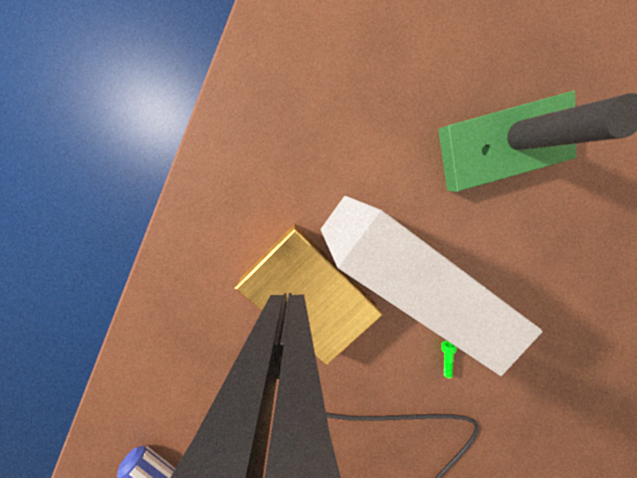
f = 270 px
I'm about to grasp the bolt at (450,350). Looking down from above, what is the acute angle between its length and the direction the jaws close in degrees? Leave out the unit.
84
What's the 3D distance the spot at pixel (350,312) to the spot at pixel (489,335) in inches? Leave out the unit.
2.8
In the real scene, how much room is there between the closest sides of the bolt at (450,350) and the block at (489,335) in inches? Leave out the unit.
1.4
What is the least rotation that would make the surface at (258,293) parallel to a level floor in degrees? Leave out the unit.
0
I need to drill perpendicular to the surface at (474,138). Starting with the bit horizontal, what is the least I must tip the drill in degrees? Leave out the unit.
90
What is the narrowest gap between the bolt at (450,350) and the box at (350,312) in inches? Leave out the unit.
2.4
